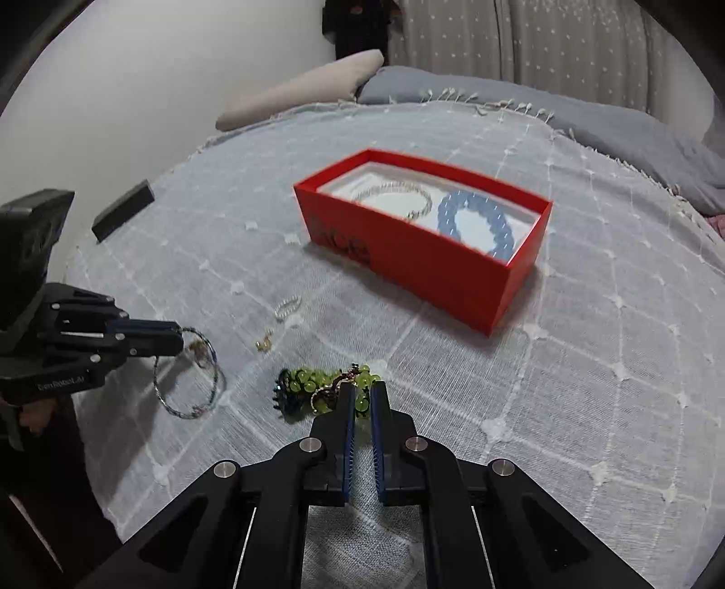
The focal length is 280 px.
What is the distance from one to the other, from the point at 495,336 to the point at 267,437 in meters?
0.143

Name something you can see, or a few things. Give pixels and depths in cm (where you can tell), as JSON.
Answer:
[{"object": "dark tassel", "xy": [286, 393], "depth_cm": 13.9}, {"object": "silver chain", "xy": [399, 195]}, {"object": "blue bead bracelet", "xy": [476, 224]}]

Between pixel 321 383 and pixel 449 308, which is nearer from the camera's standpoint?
pixel 321 383

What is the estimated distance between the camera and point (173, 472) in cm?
12.3

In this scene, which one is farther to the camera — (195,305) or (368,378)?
(195,305)

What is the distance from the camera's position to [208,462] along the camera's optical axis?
12.7 centimetres

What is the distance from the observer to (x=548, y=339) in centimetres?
14.7

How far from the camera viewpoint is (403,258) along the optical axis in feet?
0.554

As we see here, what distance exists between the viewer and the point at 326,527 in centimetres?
10.3

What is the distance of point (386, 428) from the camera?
0.086 m

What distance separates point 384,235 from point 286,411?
11.7 cm

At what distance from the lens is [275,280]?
0.215 meters

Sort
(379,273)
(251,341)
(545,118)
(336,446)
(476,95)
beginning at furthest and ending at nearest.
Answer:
1. (476,95)
2. (545,118)
3. (379,273)
4. (251,341)
5. (336,446)

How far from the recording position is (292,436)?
0.135 metres

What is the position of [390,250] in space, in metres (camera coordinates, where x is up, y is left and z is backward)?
(0.044, -0.017, -0.173)

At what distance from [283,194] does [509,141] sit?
0.425 m

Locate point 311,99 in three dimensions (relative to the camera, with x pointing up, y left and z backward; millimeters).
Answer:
(721, 168, -698)

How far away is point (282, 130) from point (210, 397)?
723mm
